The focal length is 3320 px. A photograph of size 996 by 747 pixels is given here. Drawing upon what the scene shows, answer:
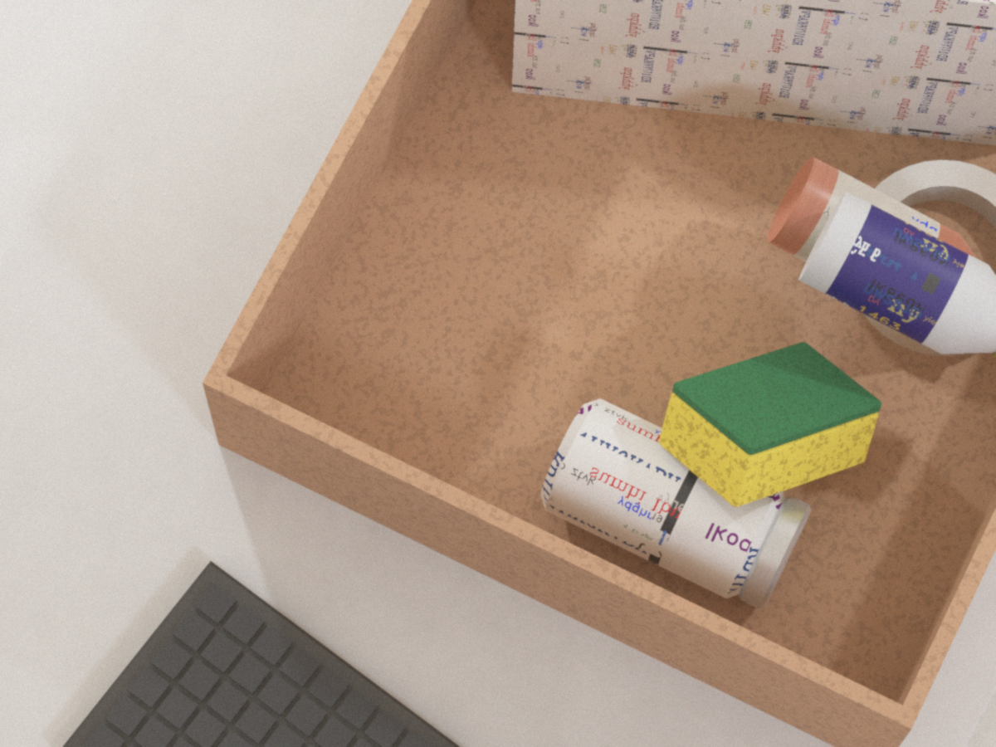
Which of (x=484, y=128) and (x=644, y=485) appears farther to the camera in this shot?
(x=484, y=128)

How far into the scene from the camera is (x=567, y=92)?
1.86 m

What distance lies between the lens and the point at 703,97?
1848 millimetres

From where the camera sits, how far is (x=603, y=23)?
1764 mm

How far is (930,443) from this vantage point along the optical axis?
181.8 cm

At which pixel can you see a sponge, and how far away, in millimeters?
[769,423], 1714 millimeters

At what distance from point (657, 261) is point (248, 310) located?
25.7 cm

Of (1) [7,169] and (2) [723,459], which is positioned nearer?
(2) [723,459]

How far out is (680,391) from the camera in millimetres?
1726

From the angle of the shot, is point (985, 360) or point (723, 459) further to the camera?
point (985, 360)

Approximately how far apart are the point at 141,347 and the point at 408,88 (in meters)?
0.20

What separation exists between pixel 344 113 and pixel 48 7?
18.1cm

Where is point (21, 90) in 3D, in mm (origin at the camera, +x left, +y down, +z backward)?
(269, -160, -1874)

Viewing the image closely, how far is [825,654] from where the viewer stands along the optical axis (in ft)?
5.85

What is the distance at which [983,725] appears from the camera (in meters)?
2.67

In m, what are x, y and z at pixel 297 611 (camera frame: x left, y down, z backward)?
(0.108, 0.128, -1.790)

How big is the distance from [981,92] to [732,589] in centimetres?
30.3

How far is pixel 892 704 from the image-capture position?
165.7 centimetres
